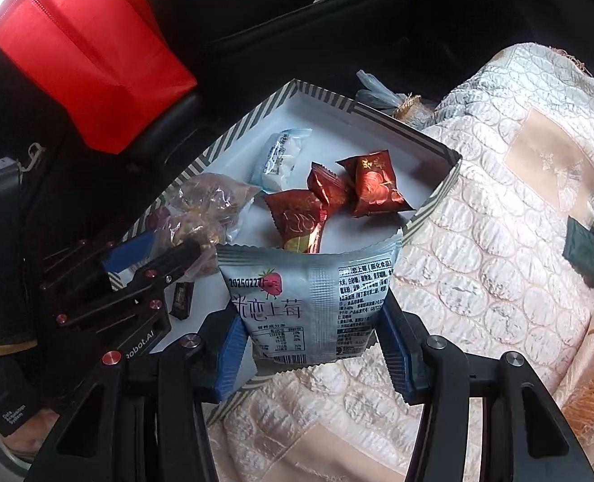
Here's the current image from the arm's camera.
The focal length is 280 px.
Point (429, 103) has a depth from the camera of 0.455 m.
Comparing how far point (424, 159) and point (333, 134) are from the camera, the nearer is point (424, 159).
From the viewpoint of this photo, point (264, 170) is 0.260 m away.
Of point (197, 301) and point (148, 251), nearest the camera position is point (148, 251).
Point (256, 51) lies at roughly 0.274 m from the camera.
